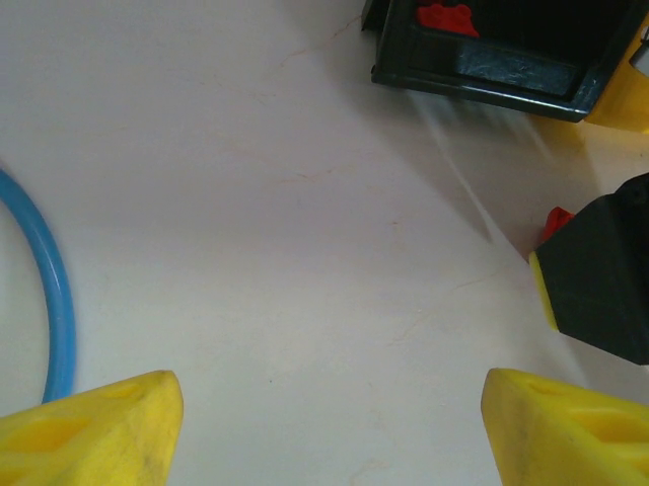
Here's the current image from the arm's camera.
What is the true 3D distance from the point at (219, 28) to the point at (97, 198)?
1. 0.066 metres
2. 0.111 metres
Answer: 2. 0.111 metres
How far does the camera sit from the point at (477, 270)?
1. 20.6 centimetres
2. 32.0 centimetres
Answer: 1. 20.6 centimetres
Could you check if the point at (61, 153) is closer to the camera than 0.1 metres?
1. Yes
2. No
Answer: 2. No
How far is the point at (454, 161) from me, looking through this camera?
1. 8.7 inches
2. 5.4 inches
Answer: 1. 8.7 inches
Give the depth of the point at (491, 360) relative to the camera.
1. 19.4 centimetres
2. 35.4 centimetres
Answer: 1. 19.4 centimetres
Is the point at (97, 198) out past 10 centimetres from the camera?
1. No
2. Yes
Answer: 2. Yes
